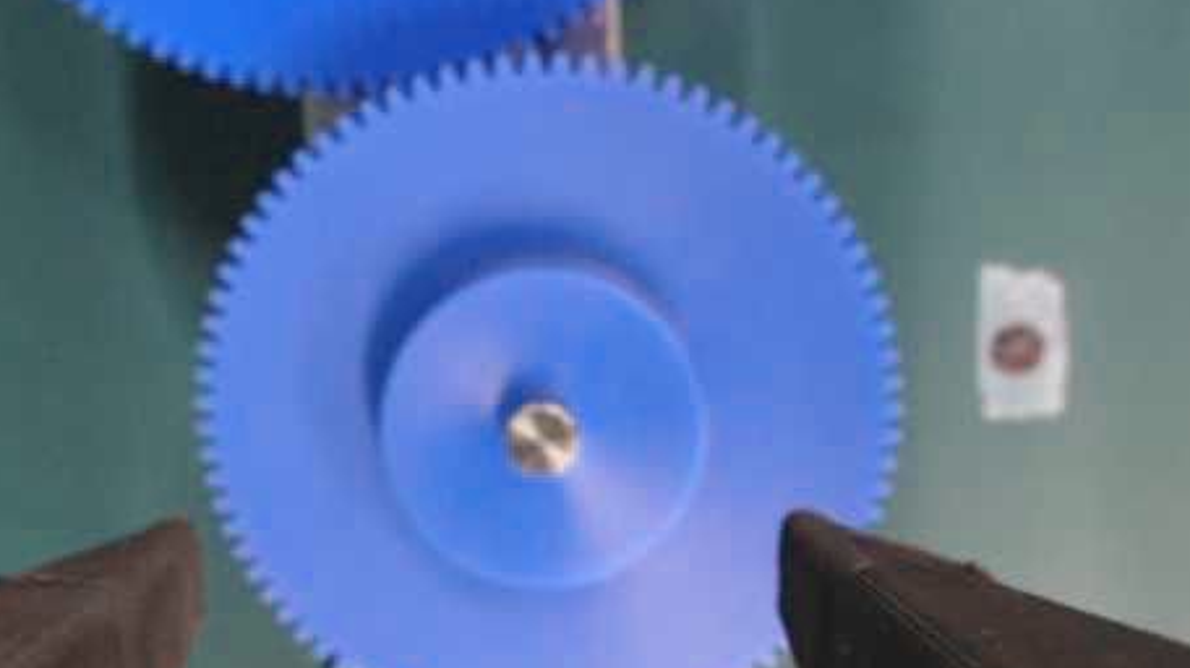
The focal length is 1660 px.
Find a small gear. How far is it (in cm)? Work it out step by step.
Position in the image: (546, 280)
Edges: (199, 392), (899, 392)
Apparent size = 899 - 199 = 700 px
True size: about 12.5 cm
Depth = focal length * true size / apparent size = 1660 * 12.5 / 700 = 29.6 cm
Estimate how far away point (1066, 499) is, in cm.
36.7
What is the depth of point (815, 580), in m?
0.147
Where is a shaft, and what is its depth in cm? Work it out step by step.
Position in the image: (541, 434)
Edges: (541, 397), (541, 473)
Apparent size = 473 - 397 = 76 px
True size: about 1.3 cm
Depth = focal length * true size / apparent size = 1660 * 1.3 / 76 = 28.4 cm
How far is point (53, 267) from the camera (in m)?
0.367
